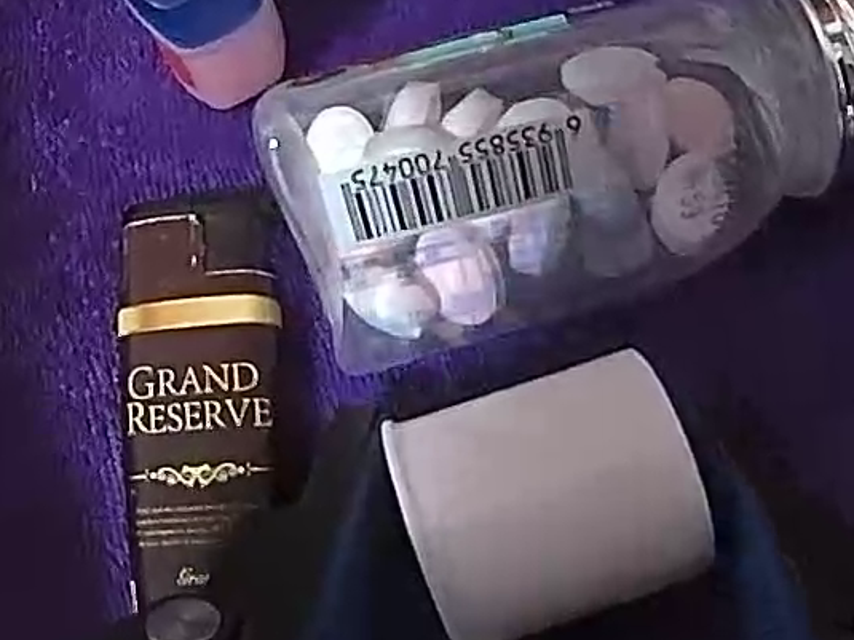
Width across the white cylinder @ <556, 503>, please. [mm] Just about 30 millimeters.
